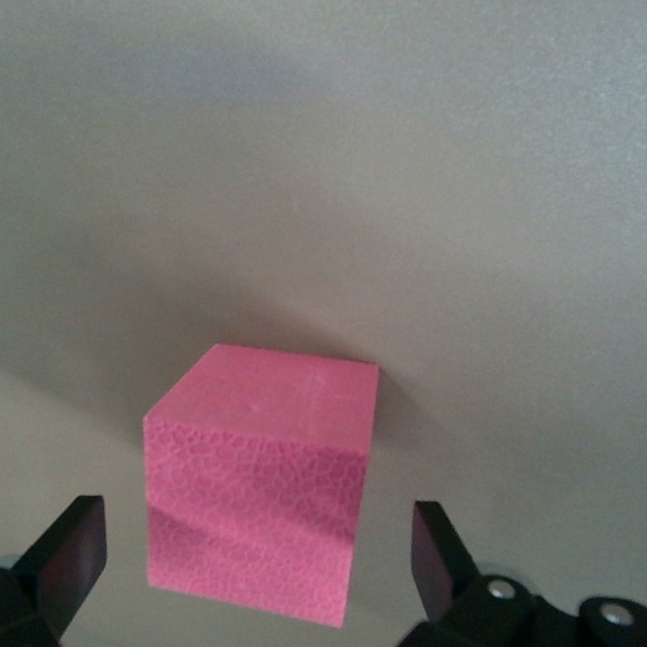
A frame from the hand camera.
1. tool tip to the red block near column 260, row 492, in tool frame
0.1 in to the right, 0.9 in up, 1.1 in back
